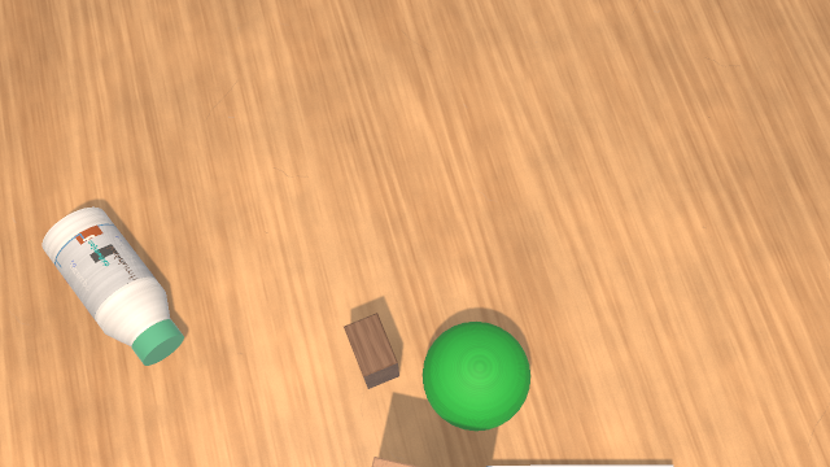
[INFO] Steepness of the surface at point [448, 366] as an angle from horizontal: 34 deg
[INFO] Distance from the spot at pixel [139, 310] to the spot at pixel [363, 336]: 6 in
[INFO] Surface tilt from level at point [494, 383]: 22 deg
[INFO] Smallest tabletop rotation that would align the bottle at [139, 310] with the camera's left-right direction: 50 deg
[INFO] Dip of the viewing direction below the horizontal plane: 72 deg
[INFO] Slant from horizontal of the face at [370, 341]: 0 deg
